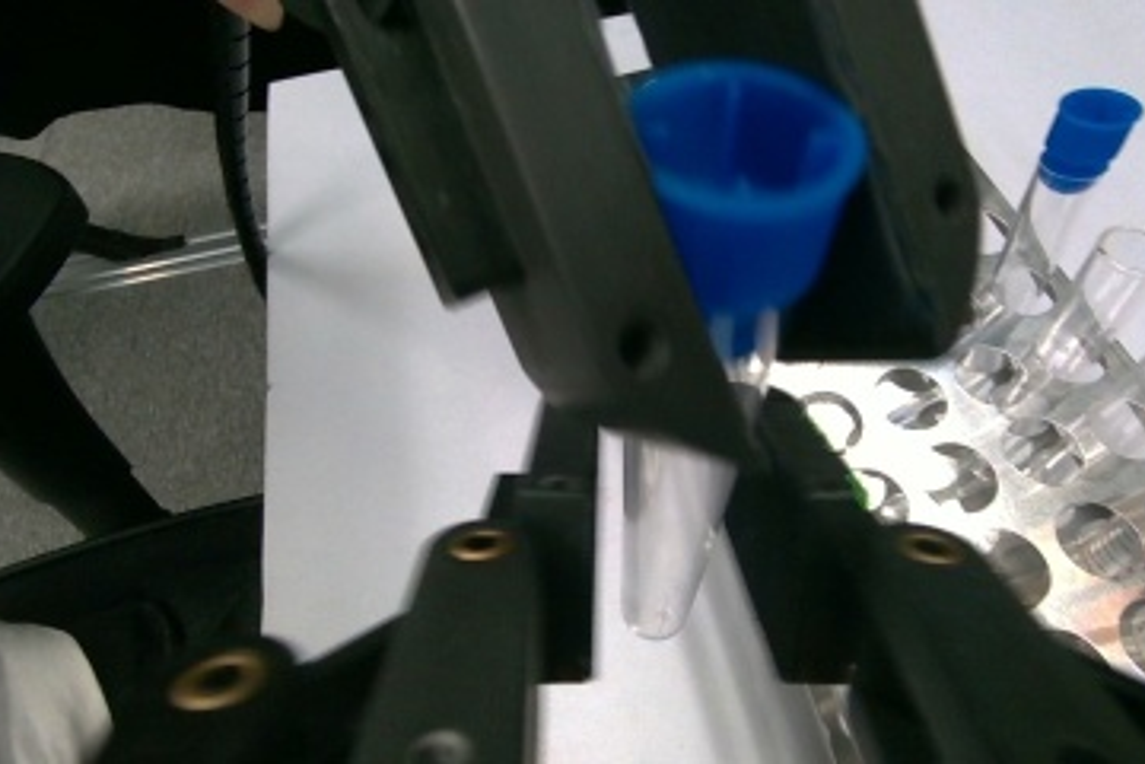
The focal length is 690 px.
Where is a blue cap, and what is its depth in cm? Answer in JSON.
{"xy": [1098, 116], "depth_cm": 15.5}
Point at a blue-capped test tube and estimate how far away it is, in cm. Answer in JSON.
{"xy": [752, 138], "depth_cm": 4.8}
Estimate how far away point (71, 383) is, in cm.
110.2
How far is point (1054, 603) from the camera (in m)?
0.152
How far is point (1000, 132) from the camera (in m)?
0.333
